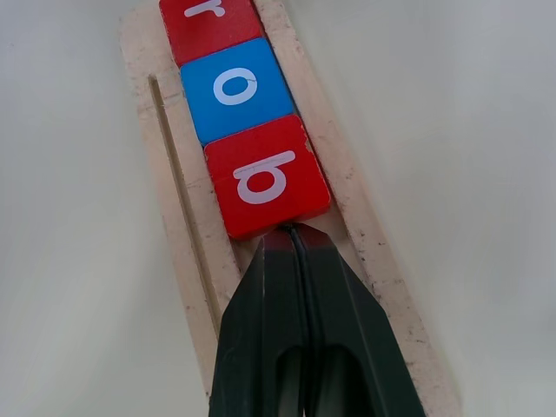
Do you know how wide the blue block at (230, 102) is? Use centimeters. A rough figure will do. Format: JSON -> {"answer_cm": 3}
